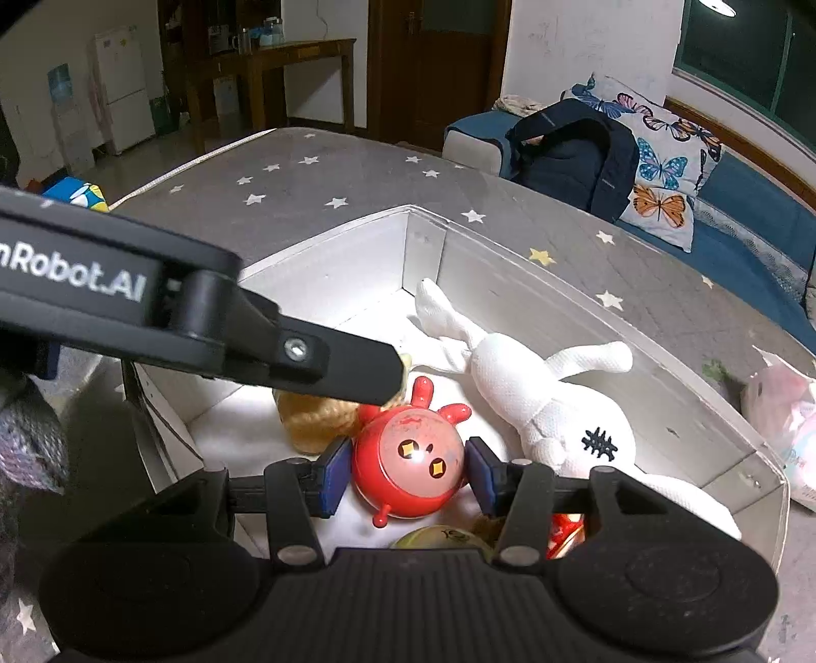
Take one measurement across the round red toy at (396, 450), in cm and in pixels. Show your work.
Actual span ≈ 3.9 cm
Edges: (355, 446), (463, 459)
Span in pixels = √((463 − 355)² + (459 − 446)²) = 109 px
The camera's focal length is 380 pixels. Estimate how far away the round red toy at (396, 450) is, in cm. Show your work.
Distance = focal length × actual span / span in pixels = 380 × 3.9 / 109 = 13.6 cm
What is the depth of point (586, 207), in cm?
100.0
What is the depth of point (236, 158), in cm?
47.1
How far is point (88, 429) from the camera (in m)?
0.185
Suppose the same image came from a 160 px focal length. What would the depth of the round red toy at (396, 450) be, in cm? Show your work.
Distance = focal length × actual span / span in pixels = 160 × 3.9 / 109 = 5.7 cm
